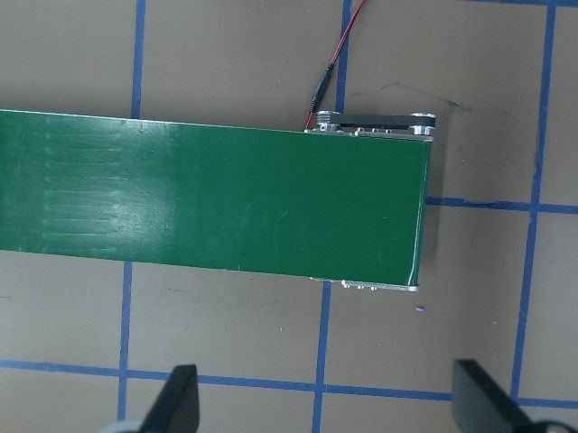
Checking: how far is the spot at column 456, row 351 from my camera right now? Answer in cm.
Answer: about 51.3 centimetres
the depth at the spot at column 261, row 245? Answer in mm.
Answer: about 436 millimetres
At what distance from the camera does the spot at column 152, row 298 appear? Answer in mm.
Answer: about 517 millimetres
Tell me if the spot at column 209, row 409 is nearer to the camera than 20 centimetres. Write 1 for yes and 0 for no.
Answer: 0
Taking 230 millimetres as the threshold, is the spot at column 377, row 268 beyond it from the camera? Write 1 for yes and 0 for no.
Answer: 1
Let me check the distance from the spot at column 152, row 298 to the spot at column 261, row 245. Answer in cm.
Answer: about 17.7 centimetres
